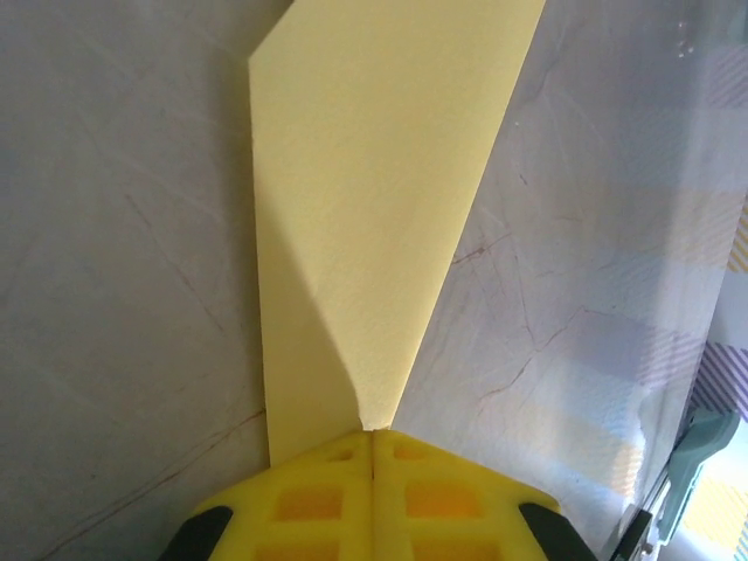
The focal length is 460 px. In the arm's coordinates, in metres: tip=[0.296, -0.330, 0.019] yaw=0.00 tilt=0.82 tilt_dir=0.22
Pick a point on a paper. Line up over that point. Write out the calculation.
Paper: at (380, 98)
Where the gripper would land: (362, 450)
Offset right in the image ≈ 0.001 m
Offset up in the image ≈ 0.068 m
Image right, in the arm's axes = (cos(yaw), sin(yaw)) = (cos(0.00), sin(0.00)) = (1.000, 0.000)
Image up, in the arm's axes = (-sin(yaw), cos(yaw)) = (0.000, 1.000)
Move = offset right * image right + offset up * image up = 0.001 * (1.000, 0.000) + 0.068 * (0.000, 1.000) = (0.001, 0.068) m
Target = tip + move = (0.296, -0.330) + (0.001, 0.068) = (0.297, -0.262) m
Length of the move = sqrt(0.001^2 + 0.068^2) = 0.068 m
Lined up already (within 0.02 m)? 0.068 >= 0.02, so no
